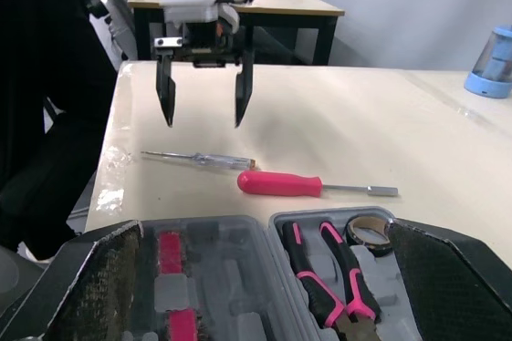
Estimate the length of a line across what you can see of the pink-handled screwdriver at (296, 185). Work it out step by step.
Real size: about 16.9 cm
Opposite edges: (237, 181), (397, 192)
Apparent size = sqrt((397 - 237)^2 + (192 - 181)^2) = 160 px
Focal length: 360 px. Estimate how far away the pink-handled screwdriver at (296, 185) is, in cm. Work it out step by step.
Depth = focal length * real size / apparent size = 360 * 16.9 / 160 = 38.0 cm
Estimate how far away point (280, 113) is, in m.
0.521
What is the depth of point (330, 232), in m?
0.295
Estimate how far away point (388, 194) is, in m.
0.373
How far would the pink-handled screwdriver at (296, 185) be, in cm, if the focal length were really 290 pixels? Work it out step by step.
Depth = focal length * real size / apparent size = 290 * 16.9 / 160 = 30.6 cm
